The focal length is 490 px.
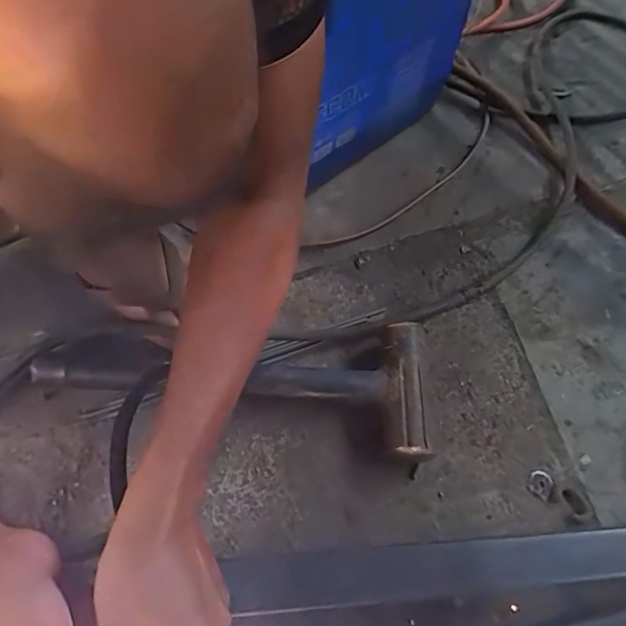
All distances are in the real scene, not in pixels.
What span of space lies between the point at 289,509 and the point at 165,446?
169 millimetres

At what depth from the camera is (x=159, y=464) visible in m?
0.310

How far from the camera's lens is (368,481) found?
445 millimetres

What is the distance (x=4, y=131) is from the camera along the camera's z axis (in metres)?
0.158

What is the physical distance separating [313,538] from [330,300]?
0.246m

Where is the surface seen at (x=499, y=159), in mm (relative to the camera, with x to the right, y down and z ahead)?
(259, -214, 679)

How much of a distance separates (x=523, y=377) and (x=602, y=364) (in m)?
0.092

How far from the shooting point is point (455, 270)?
1.902ft

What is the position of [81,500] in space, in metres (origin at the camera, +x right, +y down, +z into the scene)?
(-0.204, 0.165, 0.429)

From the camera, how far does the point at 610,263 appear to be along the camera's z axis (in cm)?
60.4

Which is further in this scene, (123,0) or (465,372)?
(465,372)

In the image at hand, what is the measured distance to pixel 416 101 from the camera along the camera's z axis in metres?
0.632

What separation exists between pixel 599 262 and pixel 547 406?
0.219 m

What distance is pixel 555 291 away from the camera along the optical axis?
0.583 metres

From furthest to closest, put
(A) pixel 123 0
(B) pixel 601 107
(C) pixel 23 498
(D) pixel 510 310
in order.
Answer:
(B) pixel 601 107 > (D) pixel 510 310 > (C) pixel 23 498 > (A) pixel 123 0

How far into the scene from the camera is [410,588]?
395 mm

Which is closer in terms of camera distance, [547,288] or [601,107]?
[547,288]

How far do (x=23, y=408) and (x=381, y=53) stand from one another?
1.665 feet

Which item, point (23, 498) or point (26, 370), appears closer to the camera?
point (23, 498)

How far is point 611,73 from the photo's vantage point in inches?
29.38

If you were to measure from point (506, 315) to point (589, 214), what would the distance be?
20.9 cm

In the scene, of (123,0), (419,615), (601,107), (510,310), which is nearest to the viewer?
(123,0)

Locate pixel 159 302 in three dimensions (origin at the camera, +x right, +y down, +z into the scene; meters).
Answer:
(-0.154, -0.011, 0.489)
